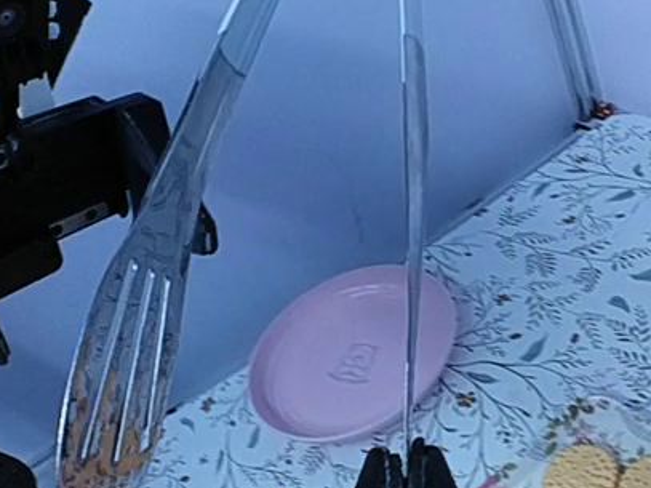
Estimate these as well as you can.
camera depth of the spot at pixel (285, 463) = 429 millimetres
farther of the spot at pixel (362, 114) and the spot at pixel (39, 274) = The spot at pixel (362, 114)
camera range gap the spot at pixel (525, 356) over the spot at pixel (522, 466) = 82 millimetres
